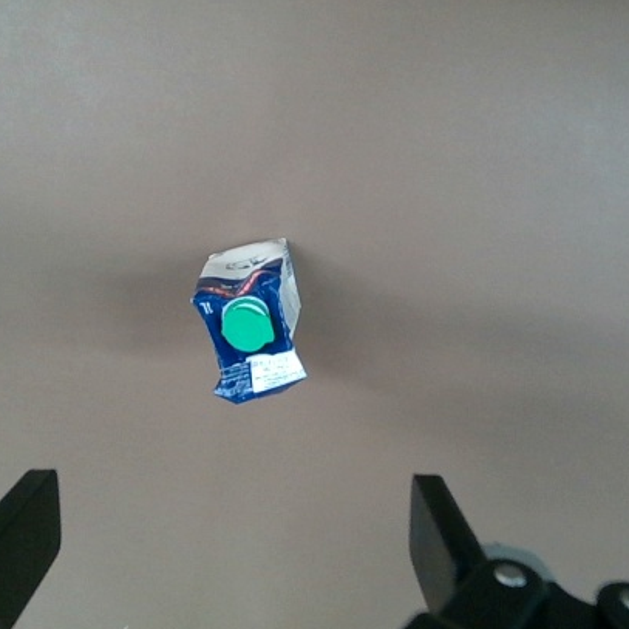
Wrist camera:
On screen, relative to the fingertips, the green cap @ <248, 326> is higher.
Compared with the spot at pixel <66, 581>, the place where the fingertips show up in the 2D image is higher.
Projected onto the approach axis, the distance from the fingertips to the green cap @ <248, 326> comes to 9in.
